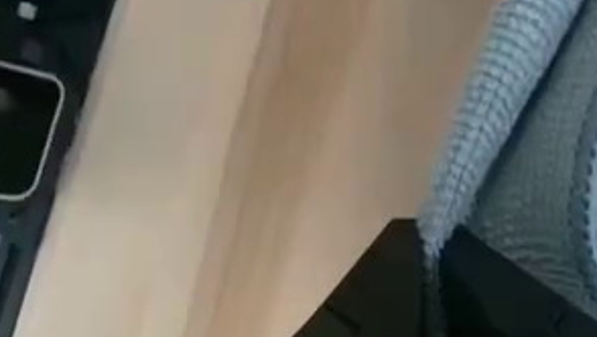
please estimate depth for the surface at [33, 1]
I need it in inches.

Close to 9.0in.

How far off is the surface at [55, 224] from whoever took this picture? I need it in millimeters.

About 243mm.

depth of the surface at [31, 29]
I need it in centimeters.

Looks like 21.9cm.

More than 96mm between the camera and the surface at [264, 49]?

yes

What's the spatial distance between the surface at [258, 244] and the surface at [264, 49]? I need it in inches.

About 2.3in.

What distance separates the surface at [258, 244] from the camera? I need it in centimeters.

Close to 19.8cm.

